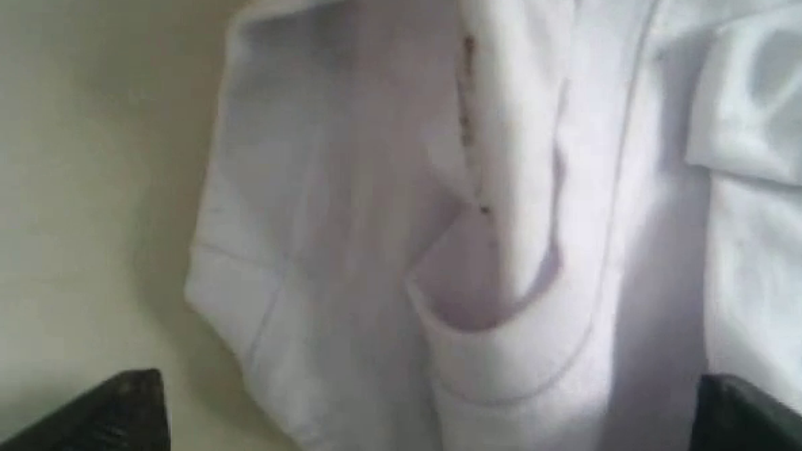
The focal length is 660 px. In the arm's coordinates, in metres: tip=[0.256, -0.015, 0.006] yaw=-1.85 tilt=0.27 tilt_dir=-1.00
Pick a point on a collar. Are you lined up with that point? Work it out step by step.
Collar: pixel (507, 354)
Going straight down, the gripper lands at: (438, 420)
Offset right in the picture ≈ 0.009 m
Offset up in the picture ≈ 0.016 m
Picture right, in the arm's axes = (cos(yaw), sin(yaw)) = (cos(-1.85), sin(-1.85)) = (-0.276, -0.961)
Picture up, in the arm's axes = (-sin(yaw), cos(yaw)) = (0.961, -0.276)
Move = offset right · picture right + offset up · picture up = 0.009 · (-0.276, -0.961) + 0.016 · (0.961, -0.276) = (0.013, -0.013) m
Target = tip + move = (0.256, -0.015) + (0.013, -0.013) = (0.269, -0.028) m
Length of the move = √(0.013² + (-0.013)²) = 0.018 m
Lined up (within 0.02 m)? 0.018 < 0.02, so yes
